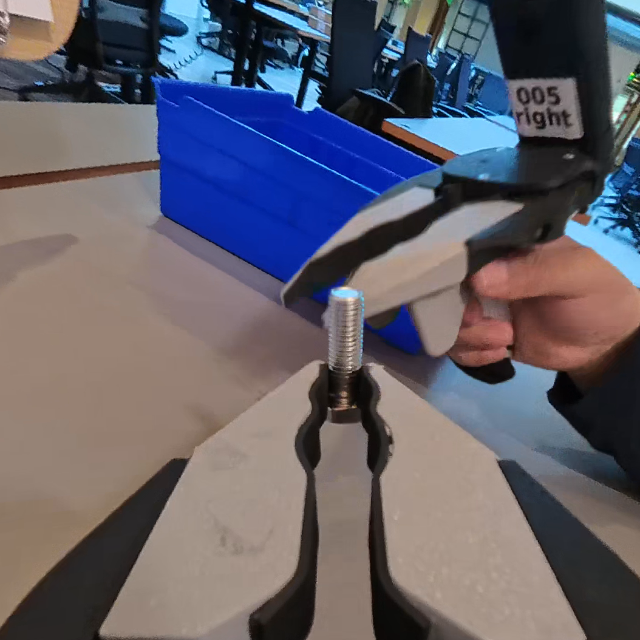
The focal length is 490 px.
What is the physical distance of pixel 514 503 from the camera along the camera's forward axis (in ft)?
0.260

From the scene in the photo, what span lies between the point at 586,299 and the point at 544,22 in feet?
0.425

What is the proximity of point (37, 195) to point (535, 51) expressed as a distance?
1.228 feet

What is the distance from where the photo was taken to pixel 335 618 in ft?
0.601

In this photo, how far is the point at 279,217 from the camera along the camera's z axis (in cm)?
41.1

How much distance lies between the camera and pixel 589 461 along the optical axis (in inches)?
13.62

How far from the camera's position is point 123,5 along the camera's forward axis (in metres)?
2.832

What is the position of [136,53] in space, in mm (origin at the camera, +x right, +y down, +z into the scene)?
(-965, -1364, 3025)

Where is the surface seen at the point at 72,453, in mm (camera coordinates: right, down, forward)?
(-112, 63, 220)

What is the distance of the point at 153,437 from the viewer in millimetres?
242

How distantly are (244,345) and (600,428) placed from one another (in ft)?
0.814

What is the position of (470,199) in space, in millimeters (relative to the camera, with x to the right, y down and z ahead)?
(77, -57, 259)

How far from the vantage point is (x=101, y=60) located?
107.28 inches

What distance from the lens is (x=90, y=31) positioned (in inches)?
106.06

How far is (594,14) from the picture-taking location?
0.222 metres
